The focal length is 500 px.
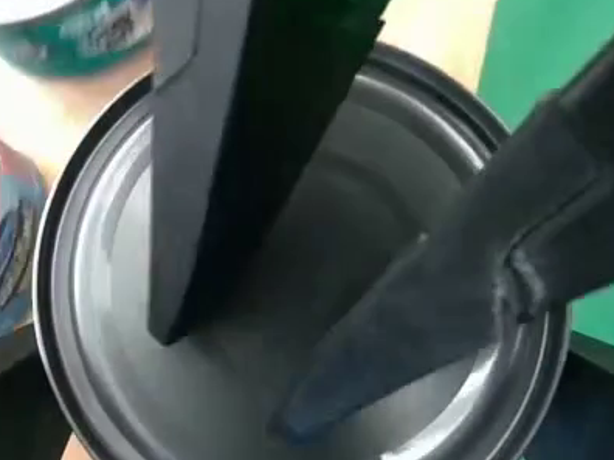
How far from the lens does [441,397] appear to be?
0.257 ft

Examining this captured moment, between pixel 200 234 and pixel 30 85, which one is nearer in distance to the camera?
pixel 200 234

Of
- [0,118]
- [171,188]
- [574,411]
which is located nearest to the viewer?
[171,188]

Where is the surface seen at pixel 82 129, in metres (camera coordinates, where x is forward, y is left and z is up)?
(0.163, 0.076, 0.034)

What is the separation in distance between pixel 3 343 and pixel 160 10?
5.9cm

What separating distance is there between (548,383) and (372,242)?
33mm

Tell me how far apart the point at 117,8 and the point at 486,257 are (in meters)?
0.142

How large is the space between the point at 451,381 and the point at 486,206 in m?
0.039

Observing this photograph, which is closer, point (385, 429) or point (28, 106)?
point (385, 429)

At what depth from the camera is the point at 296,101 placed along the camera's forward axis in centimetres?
6.6

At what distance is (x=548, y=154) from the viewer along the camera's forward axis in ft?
0.147

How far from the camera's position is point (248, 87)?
0.055 metres

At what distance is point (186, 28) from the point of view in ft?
0.178

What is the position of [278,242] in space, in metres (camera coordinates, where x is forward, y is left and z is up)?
(0.084, 0.005, -0.002)

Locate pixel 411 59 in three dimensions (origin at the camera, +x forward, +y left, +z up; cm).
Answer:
(8.8, -1.7, 2.9)

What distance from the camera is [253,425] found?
0.077 m

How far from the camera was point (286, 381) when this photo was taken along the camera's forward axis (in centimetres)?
7.9

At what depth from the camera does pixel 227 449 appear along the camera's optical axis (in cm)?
7.6

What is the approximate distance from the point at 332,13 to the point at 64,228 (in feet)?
0.175

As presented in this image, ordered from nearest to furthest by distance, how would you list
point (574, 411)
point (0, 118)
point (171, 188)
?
1. point (171, 188)
2. point (574, 411)
3. point (0, 118)

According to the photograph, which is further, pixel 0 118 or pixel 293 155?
pixel 0 118

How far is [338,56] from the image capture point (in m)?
0.069
